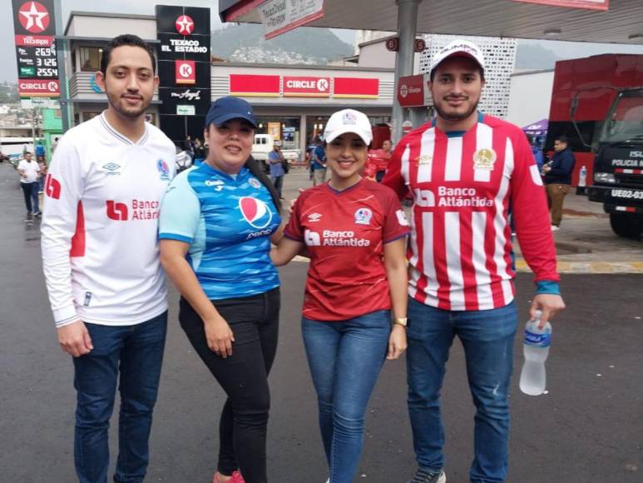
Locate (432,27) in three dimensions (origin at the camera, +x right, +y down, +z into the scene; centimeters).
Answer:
(249, -481, 1205)

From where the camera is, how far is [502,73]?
2855cm

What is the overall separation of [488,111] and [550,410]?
2728 cm

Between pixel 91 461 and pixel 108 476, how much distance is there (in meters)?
0.65

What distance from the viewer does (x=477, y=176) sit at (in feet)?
7.91

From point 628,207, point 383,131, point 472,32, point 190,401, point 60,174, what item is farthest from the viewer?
point 383,131

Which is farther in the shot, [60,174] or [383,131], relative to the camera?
[383,131]

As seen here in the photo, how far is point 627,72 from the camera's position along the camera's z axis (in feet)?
50.6

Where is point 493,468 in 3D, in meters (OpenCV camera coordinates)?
(0.82, 1.08, 2.55)

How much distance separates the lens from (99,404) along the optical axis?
231 cm

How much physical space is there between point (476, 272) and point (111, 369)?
170cm

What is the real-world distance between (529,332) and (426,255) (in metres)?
0.60

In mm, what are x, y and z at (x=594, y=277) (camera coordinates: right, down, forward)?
(3717, 493, 7301)

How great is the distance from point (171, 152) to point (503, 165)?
154 cm

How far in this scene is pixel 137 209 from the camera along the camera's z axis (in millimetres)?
2291

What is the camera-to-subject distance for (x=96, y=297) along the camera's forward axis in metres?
2.28

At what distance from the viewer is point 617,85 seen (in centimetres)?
1573

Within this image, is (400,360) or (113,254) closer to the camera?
(113,254)

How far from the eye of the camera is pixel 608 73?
1598 cm

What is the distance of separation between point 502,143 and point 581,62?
1690 centimetres

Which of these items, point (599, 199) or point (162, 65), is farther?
point (162, 65)

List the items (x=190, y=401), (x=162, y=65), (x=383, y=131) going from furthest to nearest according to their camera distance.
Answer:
(x=162, y=65), (x=383, y=131), (x=190, y=401)

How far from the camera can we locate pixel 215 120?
90.7 inches
